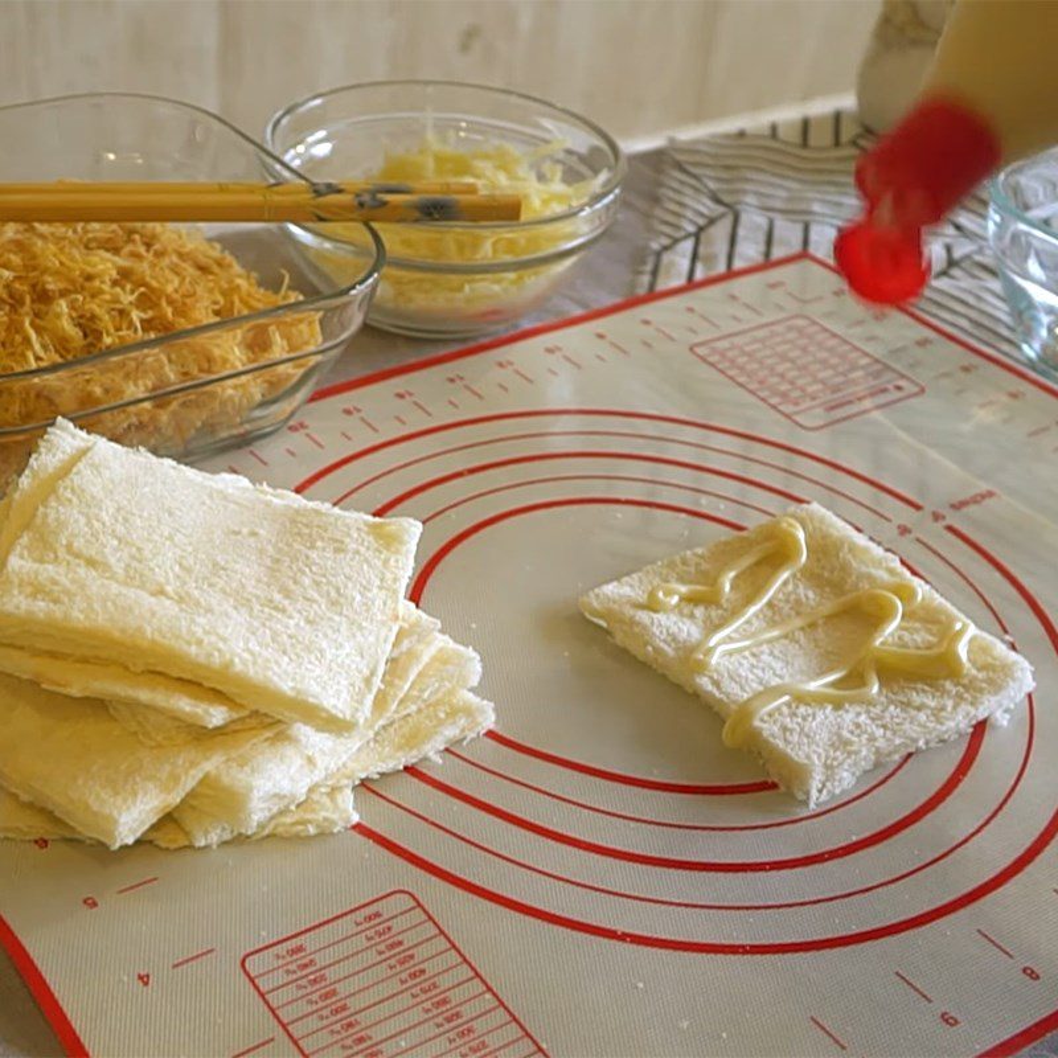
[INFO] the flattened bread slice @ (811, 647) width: 9 cm
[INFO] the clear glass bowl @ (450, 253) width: 14 cm
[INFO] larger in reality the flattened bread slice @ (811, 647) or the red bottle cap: The flattened bread slice
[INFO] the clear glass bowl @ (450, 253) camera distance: 90 cm
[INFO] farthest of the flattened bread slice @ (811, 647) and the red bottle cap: The flattened bread slice
